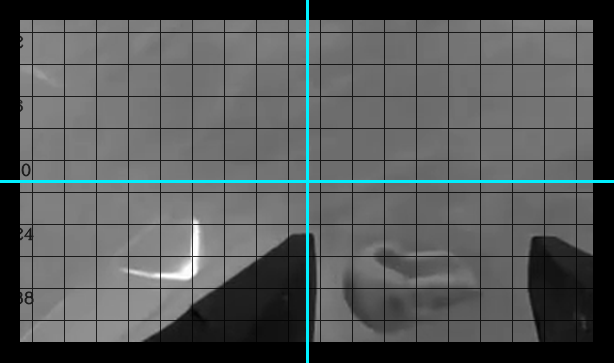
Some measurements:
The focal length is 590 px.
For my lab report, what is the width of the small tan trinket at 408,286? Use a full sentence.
The estimated width of the small tan trinket at 408,286 is 17 mm.
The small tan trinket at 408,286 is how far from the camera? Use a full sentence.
From the lens, the small tan trinket at 408,286 is about 114 mm away.
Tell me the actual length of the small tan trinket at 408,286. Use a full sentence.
The length of the small tan trinket at 408,286 is about 24 mm.
